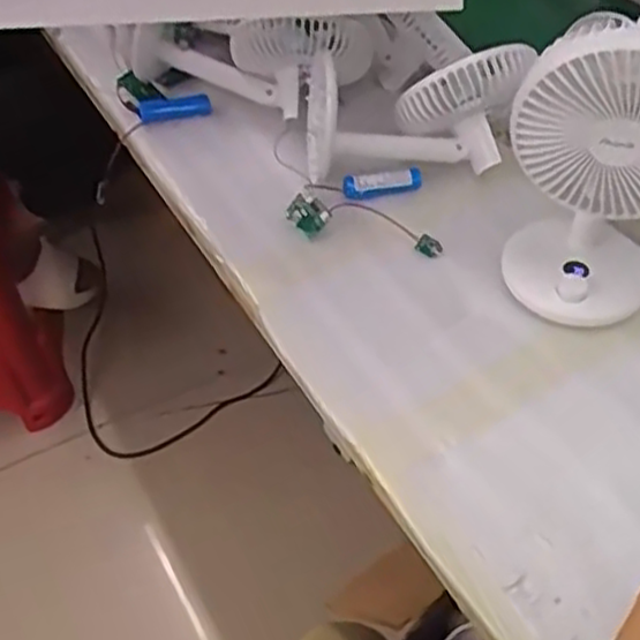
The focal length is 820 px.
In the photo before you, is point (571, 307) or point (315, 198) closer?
point (571, 307)

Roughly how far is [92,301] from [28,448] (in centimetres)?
30.1

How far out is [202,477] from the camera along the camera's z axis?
5.102ft

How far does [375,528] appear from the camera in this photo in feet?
5.252

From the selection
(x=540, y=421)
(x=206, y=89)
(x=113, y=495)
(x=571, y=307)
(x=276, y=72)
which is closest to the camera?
(x=540, y=421)

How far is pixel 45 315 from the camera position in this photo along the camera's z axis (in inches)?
62.61

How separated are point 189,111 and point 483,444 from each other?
1.555 feet

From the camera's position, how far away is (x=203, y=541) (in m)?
1.587

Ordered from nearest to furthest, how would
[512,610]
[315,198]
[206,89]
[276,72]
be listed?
[512,610] < [315,198] < [276,72] < [206,89]

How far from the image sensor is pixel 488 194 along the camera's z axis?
685 mm

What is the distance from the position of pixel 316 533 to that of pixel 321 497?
0.229 ft

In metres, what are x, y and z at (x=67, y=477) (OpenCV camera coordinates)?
(-0.466, 0.292, 1.531)

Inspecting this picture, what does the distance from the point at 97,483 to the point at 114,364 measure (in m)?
0.223

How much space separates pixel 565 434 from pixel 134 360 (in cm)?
119.0

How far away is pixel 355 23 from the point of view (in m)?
0.710

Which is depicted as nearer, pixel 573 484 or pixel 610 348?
pixel 573 484

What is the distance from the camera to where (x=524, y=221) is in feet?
2.141

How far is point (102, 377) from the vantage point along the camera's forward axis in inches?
61.34

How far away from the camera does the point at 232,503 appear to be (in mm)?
1574

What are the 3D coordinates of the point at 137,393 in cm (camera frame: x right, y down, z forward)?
(-34.5, 14.0, 156.6)

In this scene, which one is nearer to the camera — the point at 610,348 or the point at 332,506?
the point at 610,348

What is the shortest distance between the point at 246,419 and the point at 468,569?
3.659 feet

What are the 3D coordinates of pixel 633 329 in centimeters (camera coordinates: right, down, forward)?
(22.8, 0.7, 58.7)
